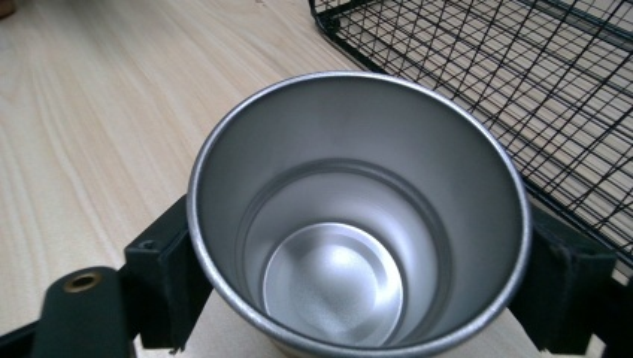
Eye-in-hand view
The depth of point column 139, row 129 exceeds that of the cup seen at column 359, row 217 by 8 centimetres.
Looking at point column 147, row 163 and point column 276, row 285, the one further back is point column 147, row 163.
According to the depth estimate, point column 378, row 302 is 11 centimetres from the camera.
